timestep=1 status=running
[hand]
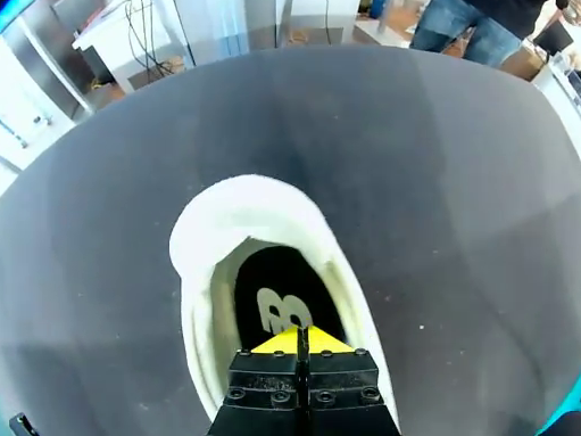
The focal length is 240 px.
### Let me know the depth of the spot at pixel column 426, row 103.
The depth is 22.8 centimeters.

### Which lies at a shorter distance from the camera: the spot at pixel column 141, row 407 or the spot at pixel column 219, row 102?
The spot at pixel column 141, row 407, by the look of it.

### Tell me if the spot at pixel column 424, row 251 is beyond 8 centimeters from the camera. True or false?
true

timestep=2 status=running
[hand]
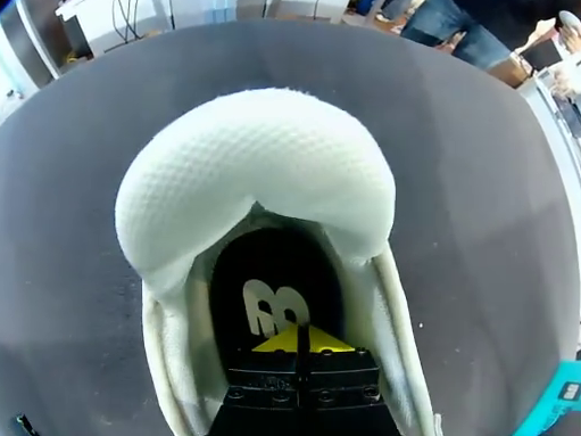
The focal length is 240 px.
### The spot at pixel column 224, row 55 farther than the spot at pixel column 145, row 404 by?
That's about 8.0 centimeters.

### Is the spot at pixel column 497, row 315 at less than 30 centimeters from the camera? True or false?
true

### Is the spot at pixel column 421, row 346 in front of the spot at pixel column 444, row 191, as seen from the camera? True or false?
true

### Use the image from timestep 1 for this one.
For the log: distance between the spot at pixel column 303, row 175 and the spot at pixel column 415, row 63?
Roughly 25.0 centimeters in a straight line.

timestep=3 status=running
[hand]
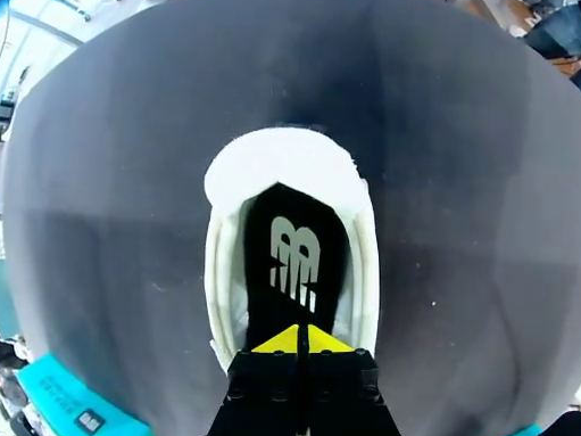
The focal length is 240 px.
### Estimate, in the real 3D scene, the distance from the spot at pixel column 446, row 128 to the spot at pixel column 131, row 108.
31.0 centimeters or so.

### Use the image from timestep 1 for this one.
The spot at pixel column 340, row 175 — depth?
19.8 centimeters, roughly.

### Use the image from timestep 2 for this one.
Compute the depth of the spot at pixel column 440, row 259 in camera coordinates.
16.5 centimeters.

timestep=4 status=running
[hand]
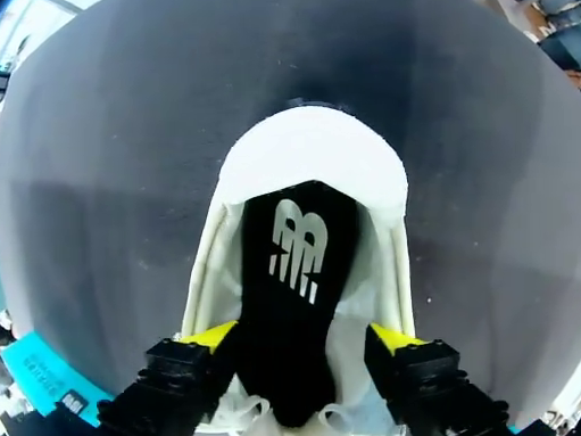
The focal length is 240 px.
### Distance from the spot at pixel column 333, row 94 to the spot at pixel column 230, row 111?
Around 7.8 centimeters, point to point.

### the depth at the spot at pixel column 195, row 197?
It's 17.8 centimeters away.

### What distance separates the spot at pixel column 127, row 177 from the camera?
18.2 centimeters or so.

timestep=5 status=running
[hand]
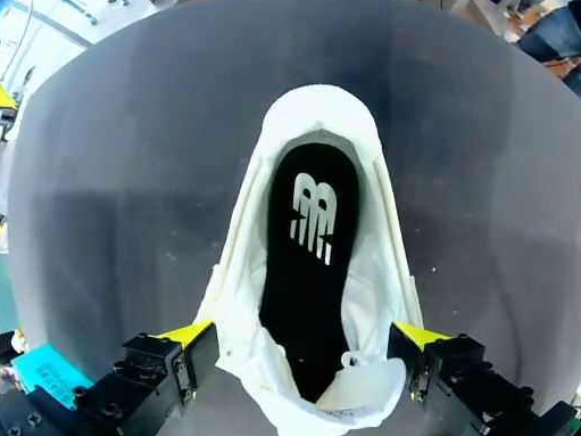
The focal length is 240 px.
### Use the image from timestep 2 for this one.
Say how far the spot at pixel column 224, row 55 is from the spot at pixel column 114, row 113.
11.2 centimeters

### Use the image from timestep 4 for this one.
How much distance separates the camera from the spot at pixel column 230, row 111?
It's about 16.6 centimeters away.

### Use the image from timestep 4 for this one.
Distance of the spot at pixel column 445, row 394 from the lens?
Somewhere near 4.2 centimeters.

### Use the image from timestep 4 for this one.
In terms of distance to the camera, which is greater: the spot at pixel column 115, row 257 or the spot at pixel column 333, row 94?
the spot at pixel column 115, row 257

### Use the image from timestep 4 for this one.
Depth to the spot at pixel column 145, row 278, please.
About 19.3 centimeters from the camera.

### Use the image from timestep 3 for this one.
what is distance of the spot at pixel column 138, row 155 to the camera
About 20.0 centimeters from the camera.

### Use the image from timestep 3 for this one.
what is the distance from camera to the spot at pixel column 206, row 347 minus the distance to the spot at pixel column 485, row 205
by 4.2 centimeters

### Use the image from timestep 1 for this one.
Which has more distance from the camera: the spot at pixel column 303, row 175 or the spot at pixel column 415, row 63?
the spot at pixel column 415, row 63

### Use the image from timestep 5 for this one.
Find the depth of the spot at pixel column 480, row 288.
18.2 centimeters from the camera.

